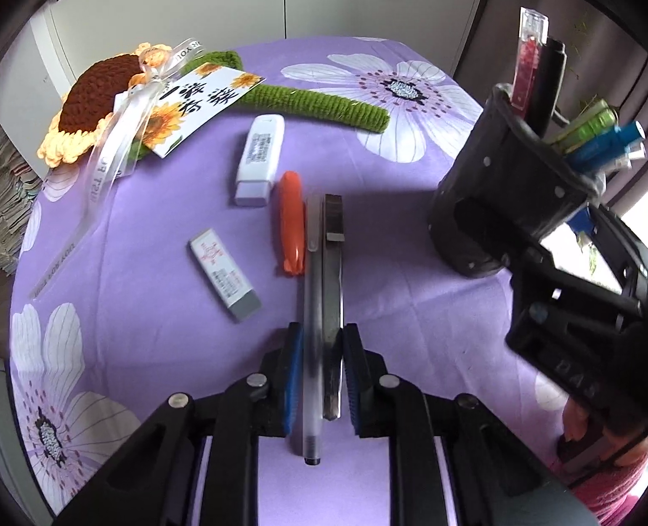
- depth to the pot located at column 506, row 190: 8.3 cm
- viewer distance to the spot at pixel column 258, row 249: 14.3 cm
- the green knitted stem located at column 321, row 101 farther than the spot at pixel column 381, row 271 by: 3.4 cm
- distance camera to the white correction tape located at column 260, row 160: 15.2 cm
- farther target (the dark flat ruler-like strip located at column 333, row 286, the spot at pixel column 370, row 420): the dark flat ruler-like strip located at column 333, row 286
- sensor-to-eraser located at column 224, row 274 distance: 12.7 cm
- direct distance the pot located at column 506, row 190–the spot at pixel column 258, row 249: 12.8 cm
